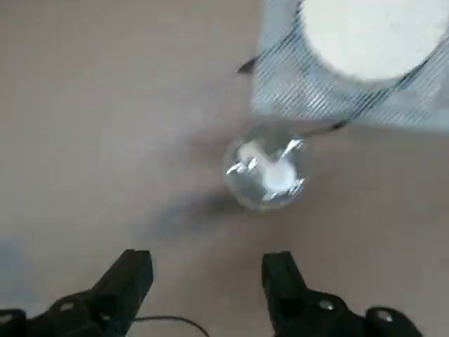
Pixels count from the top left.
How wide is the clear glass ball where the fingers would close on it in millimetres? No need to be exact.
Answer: 86 mm.
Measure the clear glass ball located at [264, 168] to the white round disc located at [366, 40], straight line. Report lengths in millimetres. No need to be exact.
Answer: 158 mm.
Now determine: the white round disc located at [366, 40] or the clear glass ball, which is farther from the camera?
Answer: The clear glass ball.
